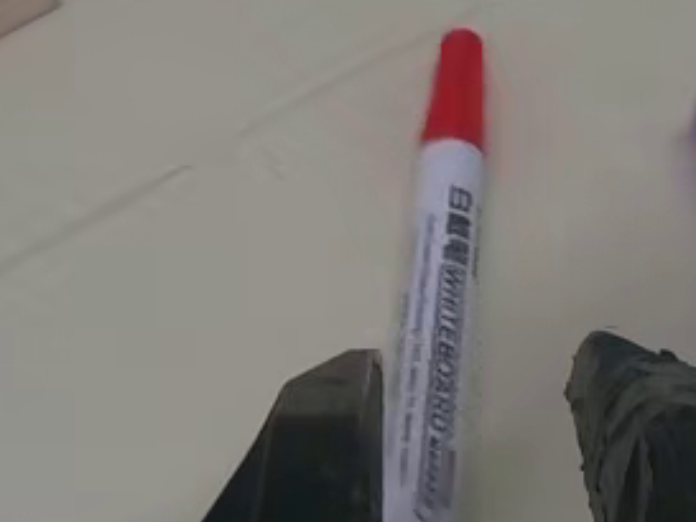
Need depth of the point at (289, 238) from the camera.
217 mm
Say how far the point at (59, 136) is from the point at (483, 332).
117 mm
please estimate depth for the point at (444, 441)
173 mm
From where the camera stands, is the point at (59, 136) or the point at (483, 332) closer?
the point at (483, 332)
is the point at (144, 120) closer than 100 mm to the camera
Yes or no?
no
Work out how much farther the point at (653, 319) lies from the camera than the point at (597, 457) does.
100 mm
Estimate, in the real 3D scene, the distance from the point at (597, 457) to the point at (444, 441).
84 mm
